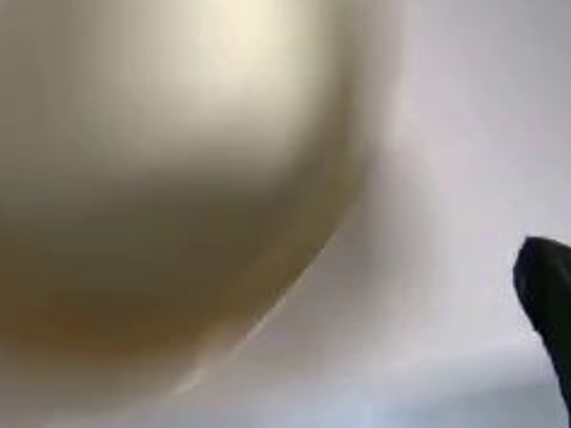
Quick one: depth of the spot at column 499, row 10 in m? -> 0.196 m or so.
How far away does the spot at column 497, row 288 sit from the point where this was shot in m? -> I'd say 0.187 m.
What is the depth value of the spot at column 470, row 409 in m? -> The camera is 0.564 m from the spot at column 470, row 409.
